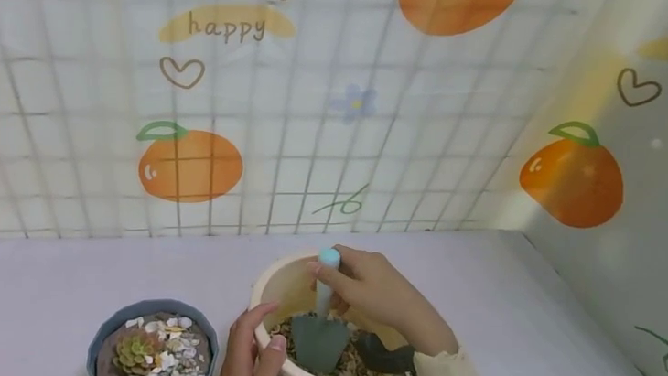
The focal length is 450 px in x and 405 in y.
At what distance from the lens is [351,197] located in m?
0.789

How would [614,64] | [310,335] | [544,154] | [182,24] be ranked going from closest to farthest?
[182,24] < [310,335] < [614,64] < [544,154]

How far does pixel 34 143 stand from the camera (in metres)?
0.563

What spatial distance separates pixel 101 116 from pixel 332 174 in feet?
1.186

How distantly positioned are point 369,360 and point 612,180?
0.491 m

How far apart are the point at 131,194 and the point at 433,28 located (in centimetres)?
50.5

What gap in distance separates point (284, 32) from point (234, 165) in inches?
9.56

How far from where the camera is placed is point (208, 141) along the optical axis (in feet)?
2.047

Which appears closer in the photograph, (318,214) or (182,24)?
(182,24)

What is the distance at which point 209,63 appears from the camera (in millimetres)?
534

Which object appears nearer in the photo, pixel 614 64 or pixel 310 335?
pixel 310 335

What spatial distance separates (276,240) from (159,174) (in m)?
0.264

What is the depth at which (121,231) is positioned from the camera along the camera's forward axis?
0.738m

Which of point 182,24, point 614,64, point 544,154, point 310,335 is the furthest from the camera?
point 544,154

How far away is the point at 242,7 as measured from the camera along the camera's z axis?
0.496 meters

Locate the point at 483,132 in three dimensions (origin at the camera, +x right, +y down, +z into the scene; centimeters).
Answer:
(22.1, -9.6, 74.1)

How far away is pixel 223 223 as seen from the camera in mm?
773

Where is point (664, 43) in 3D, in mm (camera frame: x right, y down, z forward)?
(399, -201, 637)

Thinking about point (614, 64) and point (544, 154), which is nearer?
point (614, 64)

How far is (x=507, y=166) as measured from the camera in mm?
809

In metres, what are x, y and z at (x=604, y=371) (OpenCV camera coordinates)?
(0.353, 0.271, 0.725)

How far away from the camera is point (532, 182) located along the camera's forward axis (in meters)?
0.835

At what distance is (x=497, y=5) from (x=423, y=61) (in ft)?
0.347
